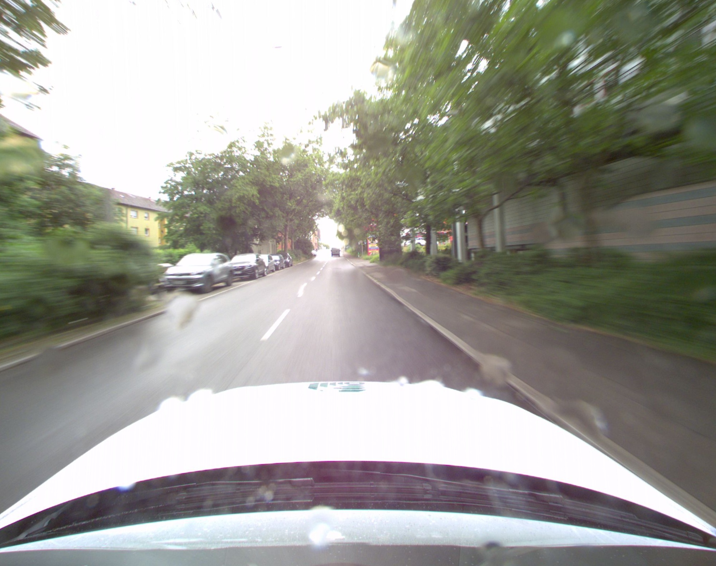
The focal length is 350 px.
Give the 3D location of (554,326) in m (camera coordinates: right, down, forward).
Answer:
(3.35, 0.70, 6.34)

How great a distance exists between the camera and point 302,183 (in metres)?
38.2

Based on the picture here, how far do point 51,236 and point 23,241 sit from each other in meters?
1.17

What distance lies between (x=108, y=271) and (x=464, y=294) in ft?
30.6

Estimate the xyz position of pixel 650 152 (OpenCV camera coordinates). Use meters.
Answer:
(5.94, -2.67, 7.34)

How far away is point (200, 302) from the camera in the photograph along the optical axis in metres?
10.7

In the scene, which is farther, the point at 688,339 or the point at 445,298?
the point at 445,298

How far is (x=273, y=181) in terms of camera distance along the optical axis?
118 feet

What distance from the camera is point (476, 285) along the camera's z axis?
12.0m

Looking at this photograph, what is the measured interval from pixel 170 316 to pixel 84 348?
9.23 ft

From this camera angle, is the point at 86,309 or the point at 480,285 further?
the point at 480,285

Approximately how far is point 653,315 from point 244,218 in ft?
117

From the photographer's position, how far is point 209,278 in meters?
14.4

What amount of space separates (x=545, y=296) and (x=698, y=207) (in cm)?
756

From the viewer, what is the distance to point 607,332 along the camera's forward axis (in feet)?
18.5

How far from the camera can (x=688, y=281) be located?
5074mm

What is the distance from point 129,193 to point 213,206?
3514cm

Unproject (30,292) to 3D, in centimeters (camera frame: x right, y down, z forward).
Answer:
(-566, 18, 556)

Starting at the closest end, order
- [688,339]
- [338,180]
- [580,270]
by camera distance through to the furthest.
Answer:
[688,339]
[580,270]
[338,180]

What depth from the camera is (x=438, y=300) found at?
1017 cm

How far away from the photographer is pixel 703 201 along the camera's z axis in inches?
418

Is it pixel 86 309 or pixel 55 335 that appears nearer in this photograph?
pixel 55 335

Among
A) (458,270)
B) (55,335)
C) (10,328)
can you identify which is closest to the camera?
(10,328)
